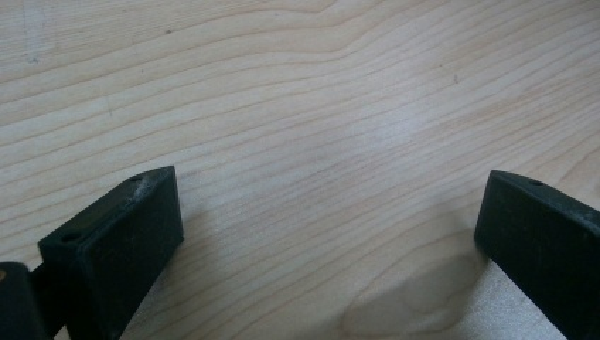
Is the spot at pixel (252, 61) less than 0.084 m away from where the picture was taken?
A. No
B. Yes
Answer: A. No
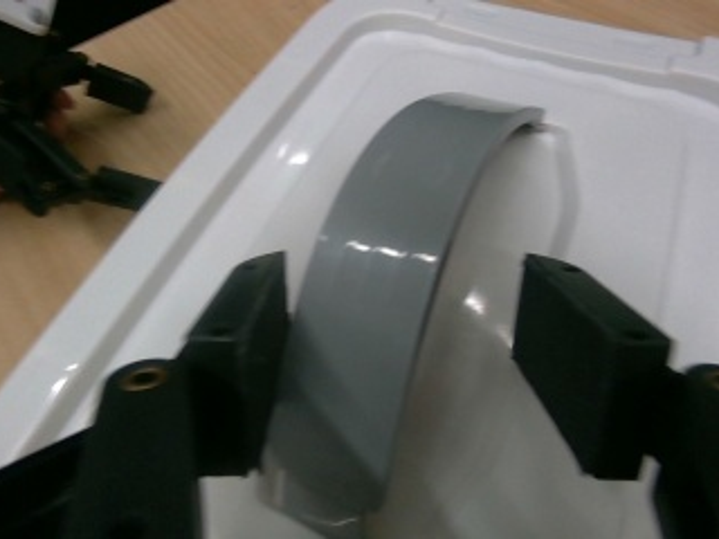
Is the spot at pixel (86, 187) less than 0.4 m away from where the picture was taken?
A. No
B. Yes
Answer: B. Yes
